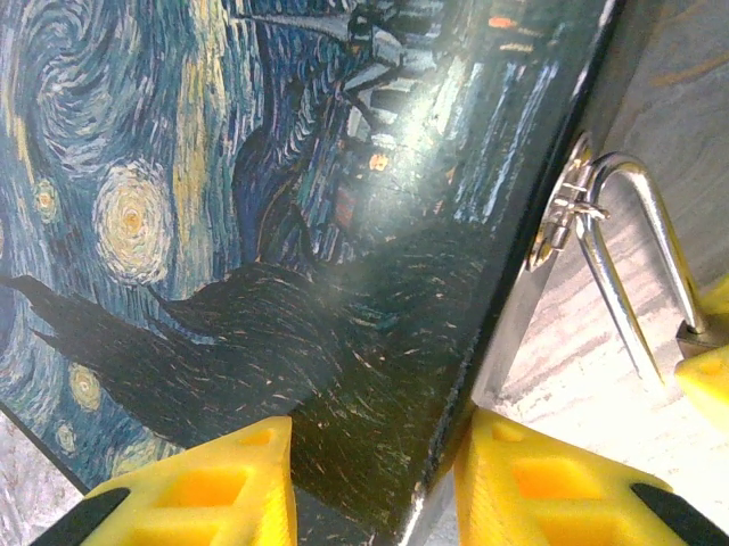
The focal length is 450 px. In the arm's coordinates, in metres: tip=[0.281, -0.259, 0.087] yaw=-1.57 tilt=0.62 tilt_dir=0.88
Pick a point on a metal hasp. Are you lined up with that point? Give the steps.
Metal hasp: pixel (666, 239)
Where the gripper would land if it went straight down: (376, 441)
Error right in the image: about 0.055 m
Error up in the image: about 0.042 m
Image right, in the arm's axes = (cos(yaw), sin(yaw)) = (cos(-1.57), sin(-1.57)) = (0.001, -1.000)
Image up, in the arm's axes = (-sin(yaw), cos(yaw)) = (1.000, 0.001)
Move = error right * image right + error up * image up = 0.055 * (0.001, -1.000) + 0.042 * (1.000, 0.001) = (0.042, -0.055) m
Goal = tip + move = (0.281, -0.259) + (0.042, -0.055) = (0.323, -0.314) m
Length of the move = sqrt(0.042^2 + (-0.055)^2) = 0.069 m
Lined up (within 0.02 m)? 0.069 >= 0.02, so no
